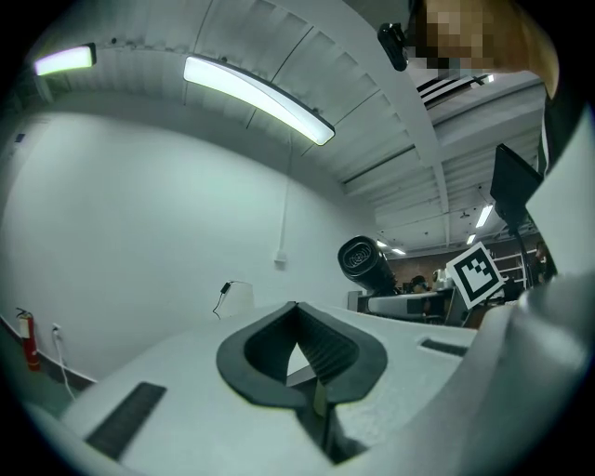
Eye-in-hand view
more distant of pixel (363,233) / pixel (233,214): pixel (363,233)
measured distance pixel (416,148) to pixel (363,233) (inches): 56.4
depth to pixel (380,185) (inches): 80.5
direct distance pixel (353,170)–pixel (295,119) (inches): 48.4
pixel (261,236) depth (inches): 44.2
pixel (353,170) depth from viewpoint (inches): 69.7
